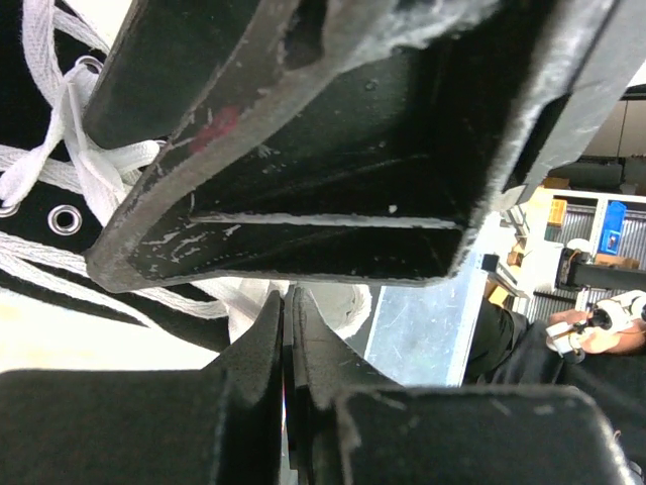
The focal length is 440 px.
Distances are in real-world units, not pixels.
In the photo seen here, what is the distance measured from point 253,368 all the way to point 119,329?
144mm

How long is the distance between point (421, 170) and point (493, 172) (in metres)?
0.018

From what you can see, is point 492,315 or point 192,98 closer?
point 192,98

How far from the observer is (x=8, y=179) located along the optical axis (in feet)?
0.348

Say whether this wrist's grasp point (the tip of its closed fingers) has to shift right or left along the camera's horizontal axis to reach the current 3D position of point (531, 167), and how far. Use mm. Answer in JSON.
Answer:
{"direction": "right", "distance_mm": 47}

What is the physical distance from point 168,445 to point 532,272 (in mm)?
1071

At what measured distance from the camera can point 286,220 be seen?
0.262 ft

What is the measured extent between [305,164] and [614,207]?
398.6 cm

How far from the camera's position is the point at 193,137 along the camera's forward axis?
0.205ft

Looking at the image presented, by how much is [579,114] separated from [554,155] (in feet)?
0.038

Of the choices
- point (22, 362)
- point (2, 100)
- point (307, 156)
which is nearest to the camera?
point (307, 156)

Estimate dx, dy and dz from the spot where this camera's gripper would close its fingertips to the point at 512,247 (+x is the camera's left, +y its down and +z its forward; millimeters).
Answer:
(-397, -10, 773)

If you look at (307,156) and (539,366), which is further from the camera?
(539,366)

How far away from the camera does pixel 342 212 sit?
0.258 feet

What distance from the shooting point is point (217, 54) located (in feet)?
0.348

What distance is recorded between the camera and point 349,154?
7.7 cm

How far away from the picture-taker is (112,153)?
122 millimetres

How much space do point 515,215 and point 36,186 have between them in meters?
0.875

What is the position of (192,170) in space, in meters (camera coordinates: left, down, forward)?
(0.020, -0.011, 0.065)

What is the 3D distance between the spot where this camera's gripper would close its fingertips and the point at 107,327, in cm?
10.0

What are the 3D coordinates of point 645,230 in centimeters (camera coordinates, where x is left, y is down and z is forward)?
(-232.1, -8.4, 329.3)

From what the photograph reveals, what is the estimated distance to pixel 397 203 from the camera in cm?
7.8

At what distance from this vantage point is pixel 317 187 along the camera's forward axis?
8.0cm

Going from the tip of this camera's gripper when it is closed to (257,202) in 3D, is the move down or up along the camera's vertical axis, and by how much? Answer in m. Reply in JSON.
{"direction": "up", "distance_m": 0.027}

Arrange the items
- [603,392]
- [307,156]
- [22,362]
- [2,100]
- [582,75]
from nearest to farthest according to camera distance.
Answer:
[582,75] < [307,156] < [2,100] < [22,362] < [603,392]

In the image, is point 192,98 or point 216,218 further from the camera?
point 192,98

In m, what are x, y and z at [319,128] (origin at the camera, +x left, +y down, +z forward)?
(0.001, -0.018, 0.070)
